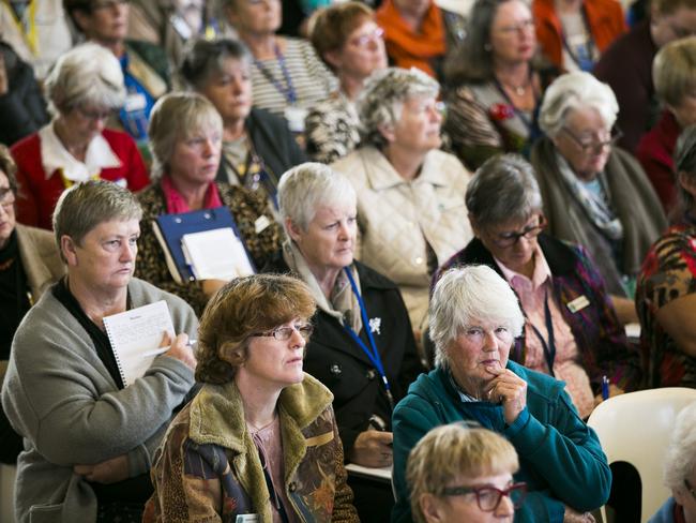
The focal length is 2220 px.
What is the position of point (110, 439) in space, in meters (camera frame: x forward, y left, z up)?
(5.89, 0.63, -0.47)

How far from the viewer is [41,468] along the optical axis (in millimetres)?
6152

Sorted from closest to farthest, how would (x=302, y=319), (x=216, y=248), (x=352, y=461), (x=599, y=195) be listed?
(x=302, y=319)
(x=352, y=461)
(x=216, y=248)
(x=599, y=195)

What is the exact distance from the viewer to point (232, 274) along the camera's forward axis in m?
7.82

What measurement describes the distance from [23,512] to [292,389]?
1.01 metres

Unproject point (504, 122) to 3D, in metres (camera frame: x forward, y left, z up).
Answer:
(10.53, -0.74, 0.66)

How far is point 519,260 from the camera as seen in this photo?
7070mm

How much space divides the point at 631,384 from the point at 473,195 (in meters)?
0.81

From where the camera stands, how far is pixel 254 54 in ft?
36.6

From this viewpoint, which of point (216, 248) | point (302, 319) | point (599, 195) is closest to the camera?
point (302, 319)

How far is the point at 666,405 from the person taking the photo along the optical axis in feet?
19.9

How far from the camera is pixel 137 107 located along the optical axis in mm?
10633

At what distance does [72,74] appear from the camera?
28.5ft

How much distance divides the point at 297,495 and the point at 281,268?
72.6 inches

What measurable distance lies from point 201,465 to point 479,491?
2.89ft

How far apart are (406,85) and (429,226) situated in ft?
1.97

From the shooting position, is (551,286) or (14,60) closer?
(551,286)

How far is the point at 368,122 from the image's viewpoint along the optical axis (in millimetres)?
8945

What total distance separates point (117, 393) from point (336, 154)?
401cm

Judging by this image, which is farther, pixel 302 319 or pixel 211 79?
pixel 211 79

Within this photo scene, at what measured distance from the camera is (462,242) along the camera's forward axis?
878cm

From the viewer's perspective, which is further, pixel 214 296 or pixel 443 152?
pixel 443 152

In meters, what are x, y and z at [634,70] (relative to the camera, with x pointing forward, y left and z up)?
(11.34, -1.46, 0.98)
